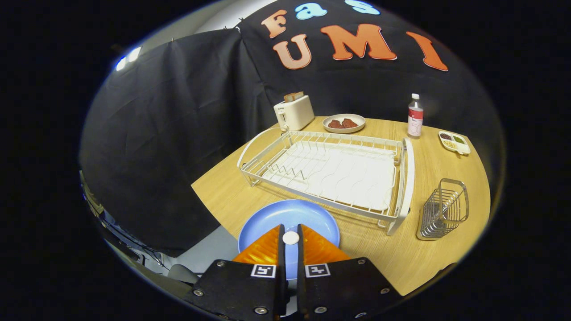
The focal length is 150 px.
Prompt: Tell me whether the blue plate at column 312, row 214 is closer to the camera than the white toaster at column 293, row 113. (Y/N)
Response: Y.

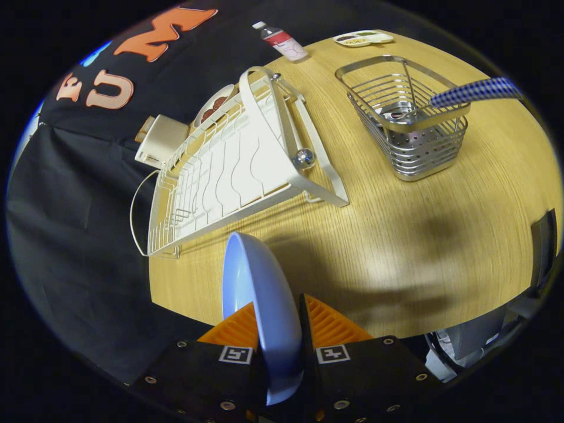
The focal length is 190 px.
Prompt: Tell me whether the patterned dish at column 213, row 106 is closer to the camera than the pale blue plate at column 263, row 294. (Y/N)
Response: N.

